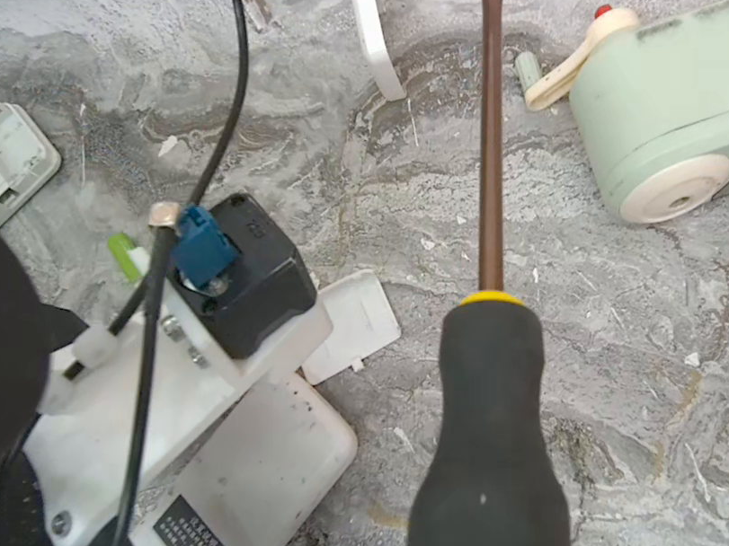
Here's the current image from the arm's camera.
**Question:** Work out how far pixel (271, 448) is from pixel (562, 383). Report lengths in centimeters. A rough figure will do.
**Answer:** 13 centimeters

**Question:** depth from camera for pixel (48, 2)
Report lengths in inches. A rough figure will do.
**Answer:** 17 inches

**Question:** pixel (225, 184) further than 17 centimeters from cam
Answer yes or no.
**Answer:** yes

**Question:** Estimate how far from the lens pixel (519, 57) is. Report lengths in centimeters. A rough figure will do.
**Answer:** 30 centimeters

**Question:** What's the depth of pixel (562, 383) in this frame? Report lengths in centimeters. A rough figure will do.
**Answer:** 25 centimeters

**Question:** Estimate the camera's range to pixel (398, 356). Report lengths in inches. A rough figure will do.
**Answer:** 11 inches

